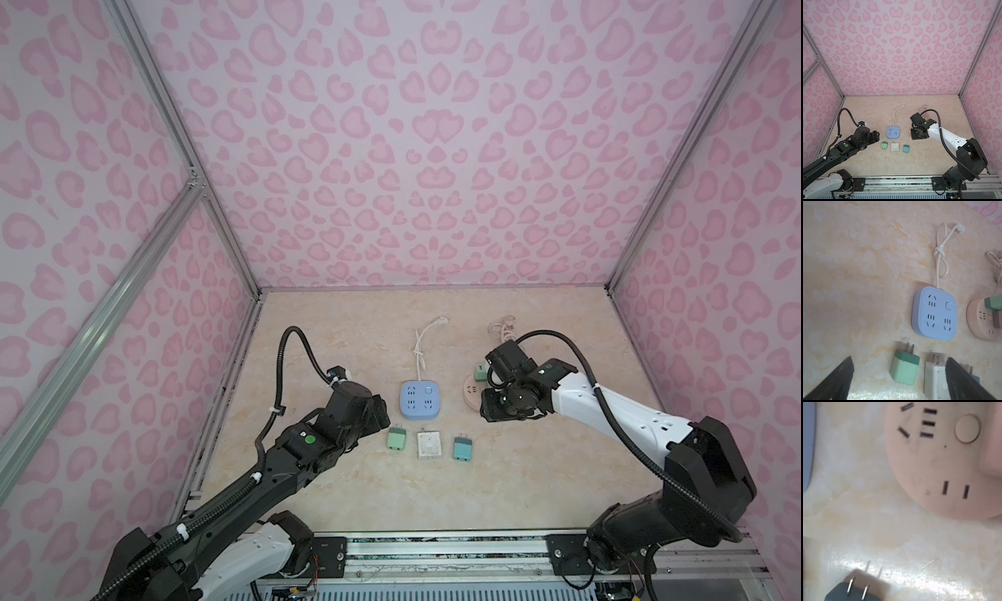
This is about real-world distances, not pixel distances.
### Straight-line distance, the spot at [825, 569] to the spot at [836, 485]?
2.8 in

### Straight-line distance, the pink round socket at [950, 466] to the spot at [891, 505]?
2.4 in

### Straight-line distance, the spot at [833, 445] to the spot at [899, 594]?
4.9 in

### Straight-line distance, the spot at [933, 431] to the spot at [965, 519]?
2.1 in

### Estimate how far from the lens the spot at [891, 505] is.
6.9 in

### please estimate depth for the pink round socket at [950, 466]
5.1 in

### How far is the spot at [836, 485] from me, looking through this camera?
7.3 in

